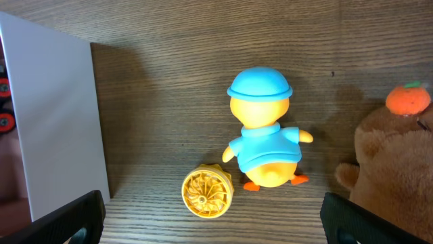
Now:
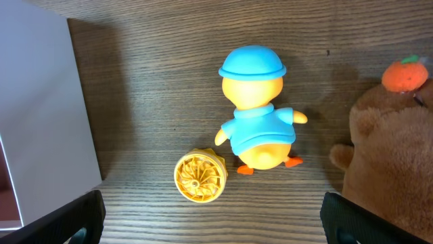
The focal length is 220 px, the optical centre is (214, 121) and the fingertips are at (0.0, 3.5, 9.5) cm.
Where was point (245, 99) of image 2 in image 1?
[252, 119]
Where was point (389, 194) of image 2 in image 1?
[395, 216]
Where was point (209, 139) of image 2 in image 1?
[216, 156]
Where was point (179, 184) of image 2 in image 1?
[186, 199]
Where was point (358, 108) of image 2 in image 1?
[363, 129]
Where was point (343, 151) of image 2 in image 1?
[348, 170]
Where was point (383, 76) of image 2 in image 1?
[387, 100]
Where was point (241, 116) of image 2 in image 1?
[248, 134]
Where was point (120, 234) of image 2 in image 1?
out of view
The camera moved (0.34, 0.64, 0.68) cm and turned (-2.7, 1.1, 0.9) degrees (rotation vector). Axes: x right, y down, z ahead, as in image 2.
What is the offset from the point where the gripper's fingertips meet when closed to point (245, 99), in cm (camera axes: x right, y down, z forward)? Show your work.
Match in image 1: (252, 119)
Lens distortion: small
Without the rotation = (252, 119) rotated by (2.7, -1.1, -0.9) degrees = (248, 108)
Shift in y = 108 − 99 = 9 px, too small to triangulate
Depth by eye ≈ 17.7 cm
Right of the camera = (x − centre x) × depth ÷ focal length = (245 − 214) × 17.7 ÷ 220 = 2.5 cm
Down from the camera = (y − centre y) × depth ÷ focal length = (99 − 121) × 17.7 ÷ 220 = -1.8 cm
From the fingertips = (right, down, depth) − fingertips = (2.5, -1.8, 17.7) − (0.0, 3.5, 9.5) = (2.5, -5.3, 8.2) cm
Between the fingers? no
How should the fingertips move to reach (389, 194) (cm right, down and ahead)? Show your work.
Match in image 1: (395, 216)
Lens distortion: small
Without the rotation = (395, 216) rotated by (2.7, -1.1, -0.9) degrees = (386, 200)
Shift in y = 200 − 194 = 6 px, too small to triangulate
Depth by eye ≈ 14.0 cm
Right of the camera ≈ 11.3 cm
Down from the camera ≈ 4.7 cm
From the fingertips = (right, down, depth) − fingertips = (11.3, 4.7, 14.0) − (0.0, 3.5, 9.5) = (11.3, 1.2, 4.5) cm
Between the fingers? no
